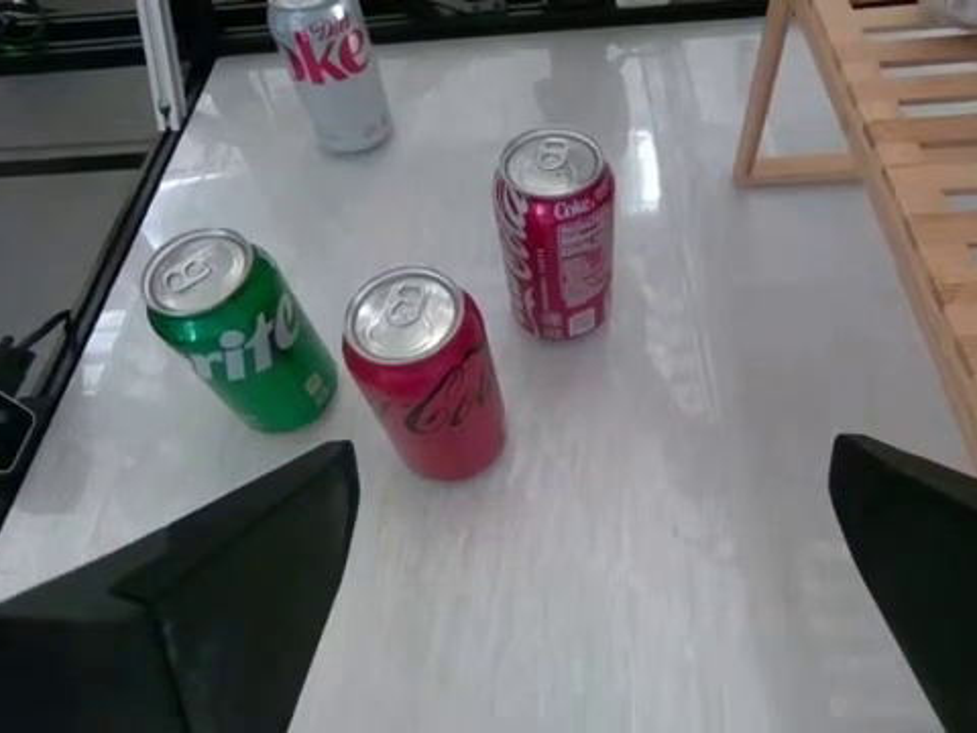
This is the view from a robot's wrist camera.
the green can at (226, 316) aperture needed	0.065m
the red Coca-Cola can at (418, 355) distance from the green can at (226, 316)	0.103m
viewer distance to the red Coca-Cola can at (418, 355)	0.281m
